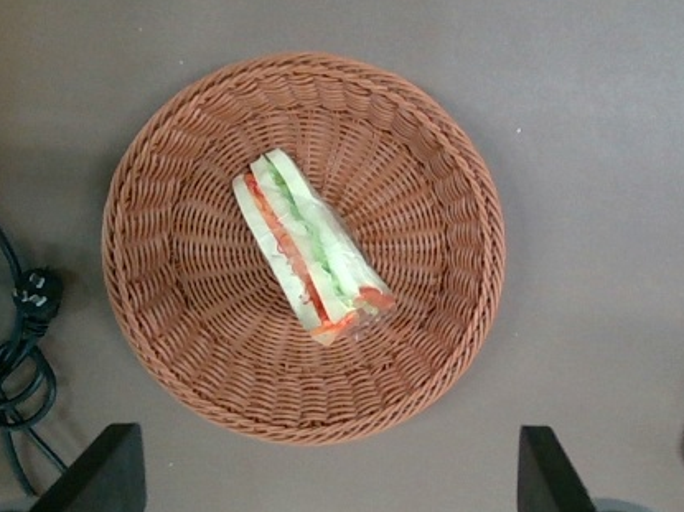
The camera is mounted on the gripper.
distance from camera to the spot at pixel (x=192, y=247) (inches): 20
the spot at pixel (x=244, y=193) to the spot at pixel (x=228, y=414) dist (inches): 7
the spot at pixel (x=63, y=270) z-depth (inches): 21
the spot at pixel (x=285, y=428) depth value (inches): 20
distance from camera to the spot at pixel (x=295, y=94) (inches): 18
